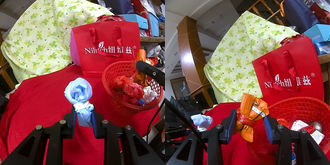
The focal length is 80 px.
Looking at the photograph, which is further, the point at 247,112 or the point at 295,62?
the point at 295,62

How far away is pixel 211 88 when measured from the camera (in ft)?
4.472

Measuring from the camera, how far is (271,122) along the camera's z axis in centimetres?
8.4

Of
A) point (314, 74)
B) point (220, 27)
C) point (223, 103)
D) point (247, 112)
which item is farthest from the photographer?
point (220, 27)

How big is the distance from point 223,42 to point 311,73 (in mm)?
1370

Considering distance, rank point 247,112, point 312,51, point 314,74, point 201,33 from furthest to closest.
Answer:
point 201,33, point 314,74, point 312,51, point 247,112

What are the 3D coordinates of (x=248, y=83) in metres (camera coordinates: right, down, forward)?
(0.016, 0.010, 1.145)

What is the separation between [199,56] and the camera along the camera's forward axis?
132.9 centimetres

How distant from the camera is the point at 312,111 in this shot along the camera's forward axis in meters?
0.196

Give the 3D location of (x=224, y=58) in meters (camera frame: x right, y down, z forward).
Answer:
(-0.370, -0.399, 1.260)

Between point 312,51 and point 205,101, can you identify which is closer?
point 312,51

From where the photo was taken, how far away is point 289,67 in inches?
11.27

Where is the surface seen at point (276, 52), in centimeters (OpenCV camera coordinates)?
(12.1, -12.9, 32.1)

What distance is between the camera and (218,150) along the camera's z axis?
45mm

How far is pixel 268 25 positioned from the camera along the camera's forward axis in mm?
754

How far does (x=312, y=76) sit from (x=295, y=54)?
0.335ft

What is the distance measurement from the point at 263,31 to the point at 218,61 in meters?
0.857

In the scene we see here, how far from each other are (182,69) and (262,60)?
63.10 inches

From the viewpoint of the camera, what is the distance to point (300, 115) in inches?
9.47

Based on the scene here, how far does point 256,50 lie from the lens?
87.2 centimetres

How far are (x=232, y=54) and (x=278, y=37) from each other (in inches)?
32.19

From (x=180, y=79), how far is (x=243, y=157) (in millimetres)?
5275

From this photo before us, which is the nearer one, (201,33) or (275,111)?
(275,111)
